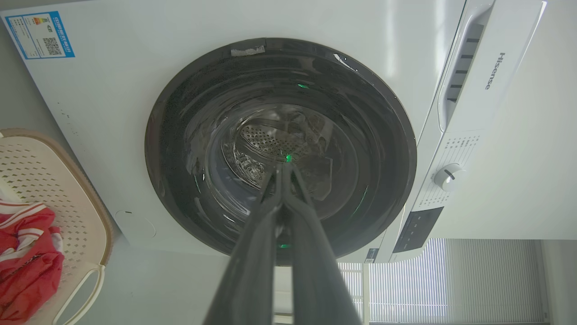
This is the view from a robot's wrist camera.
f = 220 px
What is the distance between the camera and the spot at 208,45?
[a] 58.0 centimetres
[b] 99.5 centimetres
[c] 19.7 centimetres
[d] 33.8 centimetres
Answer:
[d] 33.8 centimetres
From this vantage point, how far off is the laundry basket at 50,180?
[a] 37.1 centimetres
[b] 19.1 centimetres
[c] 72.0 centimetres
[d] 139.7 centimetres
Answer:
[a] 37.1 centimetres
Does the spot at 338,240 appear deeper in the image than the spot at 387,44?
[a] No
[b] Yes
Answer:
[b] Yes
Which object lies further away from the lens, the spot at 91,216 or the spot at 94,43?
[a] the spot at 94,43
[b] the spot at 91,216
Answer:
[b] the spot at 91,216
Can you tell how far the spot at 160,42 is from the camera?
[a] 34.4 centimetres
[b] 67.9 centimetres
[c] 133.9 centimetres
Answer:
[a] 34.4 centimetres
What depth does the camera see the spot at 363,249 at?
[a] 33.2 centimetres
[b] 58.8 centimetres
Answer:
[b] 58.8 centimetres
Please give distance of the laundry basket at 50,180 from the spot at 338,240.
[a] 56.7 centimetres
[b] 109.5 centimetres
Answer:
[a] 56.7 centimetres
